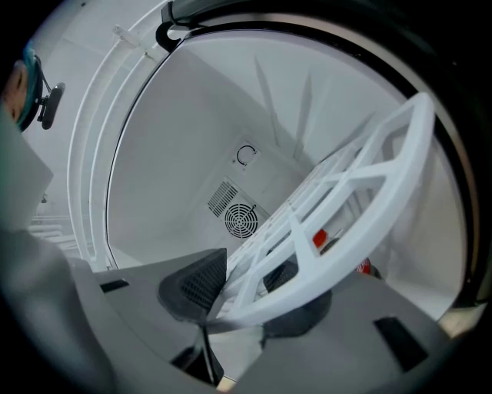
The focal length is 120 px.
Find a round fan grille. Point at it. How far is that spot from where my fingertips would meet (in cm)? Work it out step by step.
Where the fingertips would meet: at (239, 247), depth: about 10.7 cm
Round fan grille: at (241, 219), depth: about 24.8 cm
Forward = object depth - fingertip depth = 24.8 - 10.7 = 14.1 cm
Right of the fingertips: about -0.3 cm
Down from the fingertips: about 0.5 cm
Distance = sqrt(forward^2 + right^2 + down^2) = sqrt(14.1^2 + (-0.3)^2 + 0.5^2) = 14.1 cm
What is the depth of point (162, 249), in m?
0.23
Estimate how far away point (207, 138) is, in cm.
19.3
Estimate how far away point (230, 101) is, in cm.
14.3
